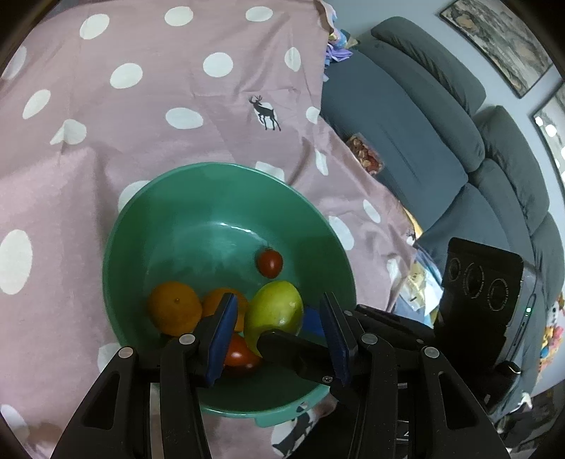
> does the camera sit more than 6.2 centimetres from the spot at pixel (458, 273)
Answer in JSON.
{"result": true}
